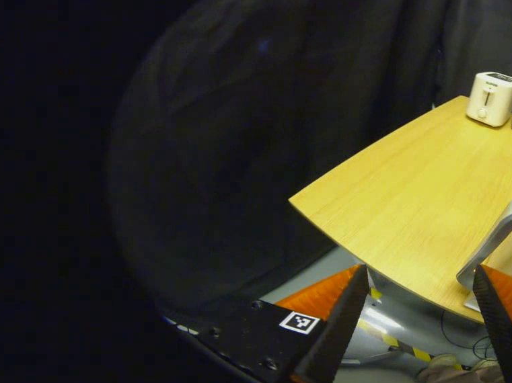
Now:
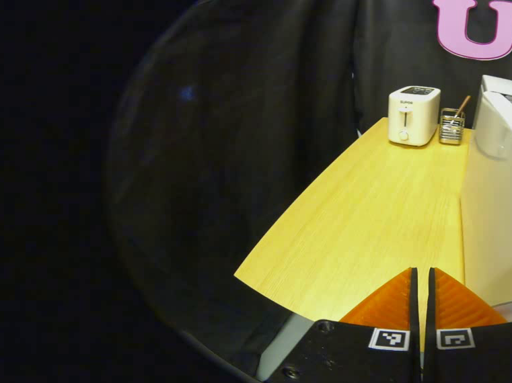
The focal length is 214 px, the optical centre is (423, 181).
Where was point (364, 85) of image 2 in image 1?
[449, 63]
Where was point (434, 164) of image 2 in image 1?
[504, 146]
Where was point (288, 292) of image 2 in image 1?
[344, 224]
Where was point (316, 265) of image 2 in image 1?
[380, 204]
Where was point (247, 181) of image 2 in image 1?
[323, 122]
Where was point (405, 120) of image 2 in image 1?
[486, 100]
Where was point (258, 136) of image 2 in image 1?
[345, 84]
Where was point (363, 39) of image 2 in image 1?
[456, 21]
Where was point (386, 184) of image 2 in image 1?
[459, 151]
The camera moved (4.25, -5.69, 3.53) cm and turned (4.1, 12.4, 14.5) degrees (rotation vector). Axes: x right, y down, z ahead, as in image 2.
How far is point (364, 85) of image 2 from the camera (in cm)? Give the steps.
In image 1: (449, 63)
Lens distortion: too large to triangulate
Depth by eye ≈ 77.5 cm
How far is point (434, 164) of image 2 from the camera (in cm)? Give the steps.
In image 1: (504, 146)
Lens distortion: too large to triangulate
Depth by eye ≈ 56.8 cm
